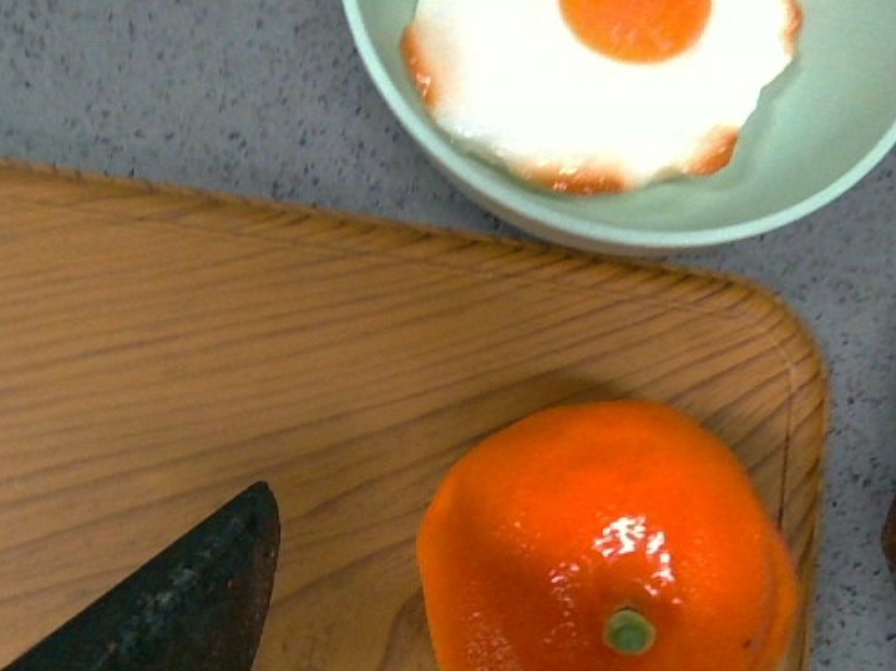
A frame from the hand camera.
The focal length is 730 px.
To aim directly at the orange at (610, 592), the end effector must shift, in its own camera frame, down.
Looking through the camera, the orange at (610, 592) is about 5 inches away.
